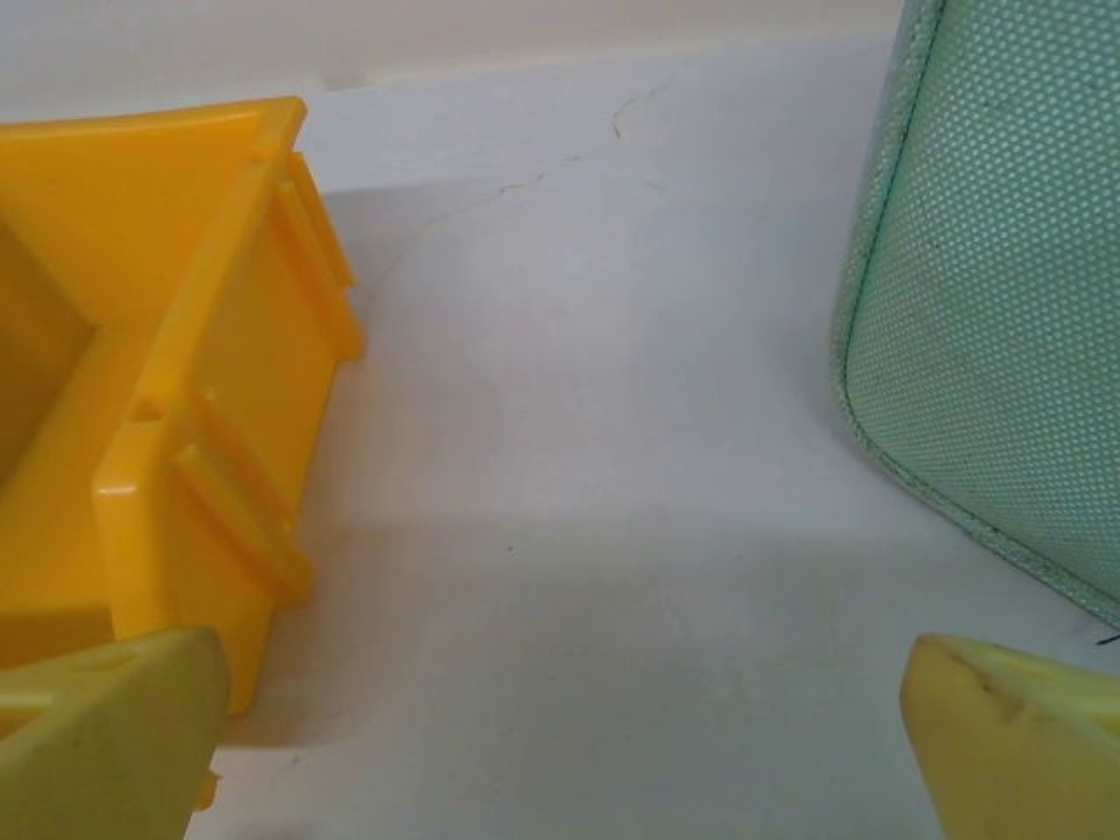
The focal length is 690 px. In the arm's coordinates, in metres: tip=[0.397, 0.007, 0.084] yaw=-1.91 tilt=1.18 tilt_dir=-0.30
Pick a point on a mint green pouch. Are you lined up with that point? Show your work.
Mint green pouch: at (998, 298)
Where the gripper would land, going straight down: (595, 790)
Offset right in the picture ≈ 0.084 m
Offset up in the picture ≈ 0.069 m
Picture right, in the arm's axes = (cos(yaw), sin(yaw)) = (cos(-1.91), sin(-1.91)) = (-0.333, -0.943)
Picture up, in the arm's axes = (-sin(yaw), cos(yaw)) = (0.943, -0.333)
Move = offset right * picture right + offset up * picture up = 0.084 * (-0.333, -0.943) + 0.069 * (0.943, -0.333) = (0.037, -0.102) m
New position = tip + move = (0.397, 0.007) + (0.037, -0.102) = (0.434, -0.095) m
Distance to move = sqrt(0.037^2 + (-0.102)^2) = 0.109 m
Lined up (within 0.02 m)? 0.109 >= 0.02, so no
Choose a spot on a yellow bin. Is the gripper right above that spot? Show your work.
Yellow bin: at (193, 403)
Where the gripper would land, going straight down: (595, 790)
Offset right in the picture ≈ -0.073 m
Offset up in the picture ≈ 0.054 m
Picture right, in the arm's axes = (cos(yaw), sin(yaw)) = (cos(-1.91), sin(-1.91)) = (-0.333, -0.943)
Picture up, in the arm's axes = (-sin(yaw), cos(yaw)) = (0.943, -0.333)
Move = offset right * picture right + offset up * picture up = -0.073 * (-0.333, -0.943) + 0.054 * (0.943, -0.333) = (0.075, 0.051) m
New position = tip + move = (0.397, 0.007) + (0.075, 0.051) = (0.472, 0.058) m
Distance to move = sqrt(0.075^2 + 0.051^2) = 0.091 m
Lined up (within 0.02 m)? 0.091 >= 0.02, so no
